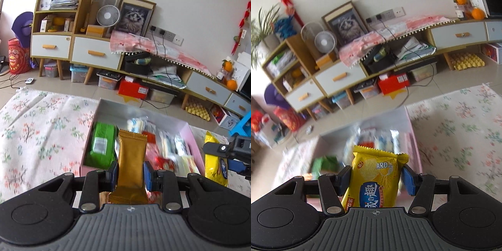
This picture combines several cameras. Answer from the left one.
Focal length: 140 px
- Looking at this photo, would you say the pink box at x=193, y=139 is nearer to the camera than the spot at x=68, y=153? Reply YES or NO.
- NO
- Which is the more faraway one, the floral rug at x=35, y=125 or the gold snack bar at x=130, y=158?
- The floral rug is further.
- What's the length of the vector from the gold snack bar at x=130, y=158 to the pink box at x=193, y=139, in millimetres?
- Looks like 244 millimetres.
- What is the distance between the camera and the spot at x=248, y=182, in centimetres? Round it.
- It's 31 centimetres away.
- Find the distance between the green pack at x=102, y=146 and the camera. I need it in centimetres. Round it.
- The green pack at x=102, y=146 sits about 23 centimetres away.
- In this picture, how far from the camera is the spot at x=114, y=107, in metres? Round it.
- I'd say 0.35 metres.
